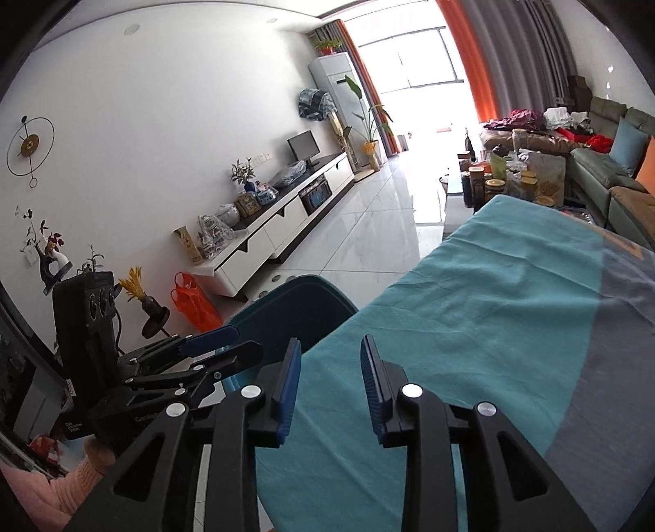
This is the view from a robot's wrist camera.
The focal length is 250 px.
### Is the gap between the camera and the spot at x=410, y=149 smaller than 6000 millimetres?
yes

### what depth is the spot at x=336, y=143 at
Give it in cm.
It's 292.2 centimetres away.

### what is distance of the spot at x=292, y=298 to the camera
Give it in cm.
Somewhere near 42.2 centimetres.

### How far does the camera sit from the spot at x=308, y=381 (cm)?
Its depth is about 19.7 centimetres.

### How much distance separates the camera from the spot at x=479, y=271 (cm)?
21.4 centimetres.

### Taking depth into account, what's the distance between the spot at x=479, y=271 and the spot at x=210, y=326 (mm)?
Roughly 1601 millimetres.

